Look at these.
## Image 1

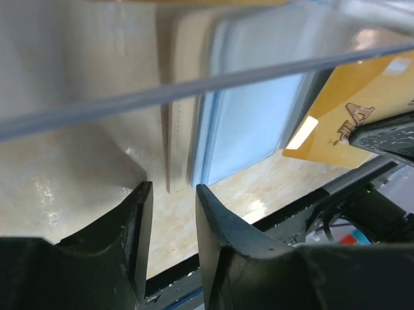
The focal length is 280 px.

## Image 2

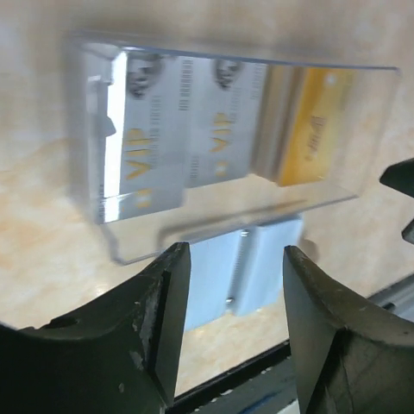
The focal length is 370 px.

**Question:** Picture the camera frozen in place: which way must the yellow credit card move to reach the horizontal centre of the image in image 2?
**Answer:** Left

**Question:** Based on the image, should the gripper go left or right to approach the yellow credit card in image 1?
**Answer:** Right

